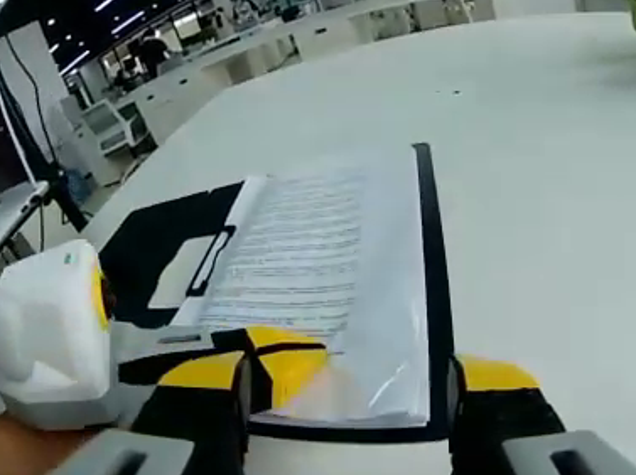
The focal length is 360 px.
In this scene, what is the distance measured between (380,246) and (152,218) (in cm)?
38.0

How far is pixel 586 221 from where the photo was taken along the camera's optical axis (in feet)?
0.73

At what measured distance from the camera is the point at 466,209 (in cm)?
28.4

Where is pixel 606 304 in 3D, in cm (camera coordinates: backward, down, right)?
(-16.9, 4.8, 18.1)

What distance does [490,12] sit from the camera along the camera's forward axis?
6.809ft

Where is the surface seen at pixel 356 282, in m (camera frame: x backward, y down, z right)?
(-0.255, 0.032, 0.028)

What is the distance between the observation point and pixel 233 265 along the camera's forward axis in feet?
1.06

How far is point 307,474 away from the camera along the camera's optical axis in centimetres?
17.0

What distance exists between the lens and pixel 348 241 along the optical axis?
29.4cm

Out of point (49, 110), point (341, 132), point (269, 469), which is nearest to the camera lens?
point (269, 469)

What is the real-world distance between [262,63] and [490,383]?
12.483 feet

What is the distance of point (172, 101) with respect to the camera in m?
2.50

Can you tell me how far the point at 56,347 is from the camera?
106 mm

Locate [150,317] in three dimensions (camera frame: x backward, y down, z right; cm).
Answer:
(-32.3, 8.2, -16.7)

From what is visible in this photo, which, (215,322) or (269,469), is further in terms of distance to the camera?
(215,322)

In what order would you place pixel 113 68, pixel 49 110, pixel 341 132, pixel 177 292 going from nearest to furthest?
pixel 177 292, pixel 341 132, pixel 49 110, pixel 113 68

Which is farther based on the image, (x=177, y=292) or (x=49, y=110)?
(x=49, y=110)

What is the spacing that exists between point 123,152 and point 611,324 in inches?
142.11

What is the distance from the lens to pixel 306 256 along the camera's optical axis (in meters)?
0.30

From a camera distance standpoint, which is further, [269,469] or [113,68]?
[113,68]

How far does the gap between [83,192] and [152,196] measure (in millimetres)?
3517

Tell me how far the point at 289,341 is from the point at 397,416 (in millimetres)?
79

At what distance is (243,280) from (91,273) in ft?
0.57
